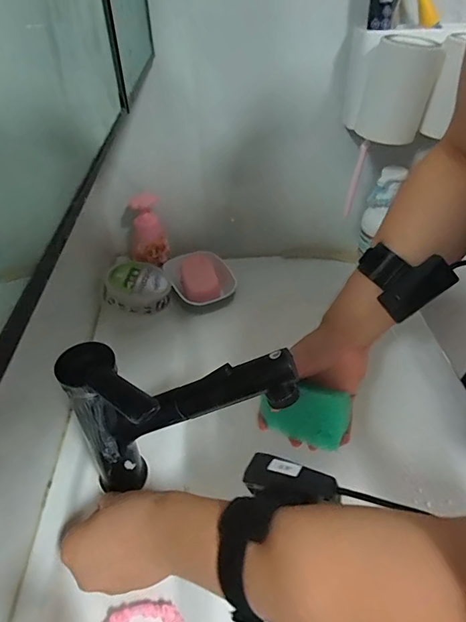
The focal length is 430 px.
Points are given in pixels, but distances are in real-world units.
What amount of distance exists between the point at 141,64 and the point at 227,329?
36.0cm

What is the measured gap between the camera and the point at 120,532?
33.0 cm

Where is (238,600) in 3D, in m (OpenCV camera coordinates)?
(0.003, 0.194, 0.286)

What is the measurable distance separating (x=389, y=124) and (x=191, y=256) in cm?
34.5

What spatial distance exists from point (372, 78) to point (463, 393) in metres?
0.387

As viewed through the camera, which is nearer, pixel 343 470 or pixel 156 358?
pixel 343 470

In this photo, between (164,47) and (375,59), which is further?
(164,47)

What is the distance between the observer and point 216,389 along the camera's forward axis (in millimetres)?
357

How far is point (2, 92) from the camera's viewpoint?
2.122ft

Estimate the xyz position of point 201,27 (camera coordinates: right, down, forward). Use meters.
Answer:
(-0.044, -0.389, 0.586)

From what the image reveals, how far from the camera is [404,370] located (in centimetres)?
54.1

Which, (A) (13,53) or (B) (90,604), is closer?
(B) (90,604)

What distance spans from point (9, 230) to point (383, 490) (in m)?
0.756

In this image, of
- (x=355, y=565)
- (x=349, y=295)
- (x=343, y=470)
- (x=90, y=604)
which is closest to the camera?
(x=355, y=565)

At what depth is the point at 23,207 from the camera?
80.5cm

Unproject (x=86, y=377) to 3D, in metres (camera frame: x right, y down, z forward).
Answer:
(-0.111, 0.050, 0.322)

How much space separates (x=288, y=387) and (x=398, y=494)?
0.264 meters

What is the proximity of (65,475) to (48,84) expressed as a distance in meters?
0.633

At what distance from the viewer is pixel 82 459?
453mm

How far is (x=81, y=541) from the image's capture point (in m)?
0.336

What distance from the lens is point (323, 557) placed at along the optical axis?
0.231 metres

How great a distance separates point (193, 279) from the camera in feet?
2.161

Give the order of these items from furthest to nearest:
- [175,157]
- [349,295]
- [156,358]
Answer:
[175,157] > [156,358] > [349,295]
